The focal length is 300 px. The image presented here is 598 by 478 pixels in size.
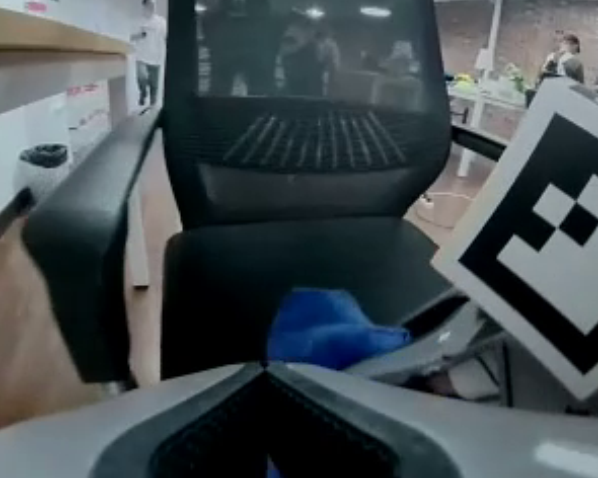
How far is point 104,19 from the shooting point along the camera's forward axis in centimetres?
283.5

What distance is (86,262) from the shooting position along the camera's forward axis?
10.6 centimetres

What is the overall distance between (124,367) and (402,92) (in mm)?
547

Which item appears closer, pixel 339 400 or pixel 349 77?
pixel 339 400

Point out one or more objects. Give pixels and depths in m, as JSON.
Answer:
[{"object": "cloth", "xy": [317, 329], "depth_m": 0.205}]

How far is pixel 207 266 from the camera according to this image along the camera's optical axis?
43.0 cm

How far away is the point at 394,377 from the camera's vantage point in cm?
13.3

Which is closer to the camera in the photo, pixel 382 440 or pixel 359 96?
pixel 382 440

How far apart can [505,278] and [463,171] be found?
2992mm

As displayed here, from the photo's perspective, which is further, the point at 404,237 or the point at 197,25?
the point at 404,237

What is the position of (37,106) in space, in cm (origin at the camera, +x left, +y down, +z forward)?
(147.3, -75.3, 127.0)

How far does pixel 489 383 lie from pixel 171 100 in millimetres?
421

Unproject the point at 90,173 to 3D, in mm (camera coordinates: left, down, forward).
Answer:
(117, -37, 146)

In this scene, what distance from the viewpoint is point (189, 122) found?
376 millimetres

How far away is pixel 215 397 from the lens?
8.3 centimetres

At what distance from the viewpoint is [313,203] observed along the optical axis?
1.795 ft

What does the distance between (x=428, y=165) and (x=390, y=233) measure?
14.6 centimetres

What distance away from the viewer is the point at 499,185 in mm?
81
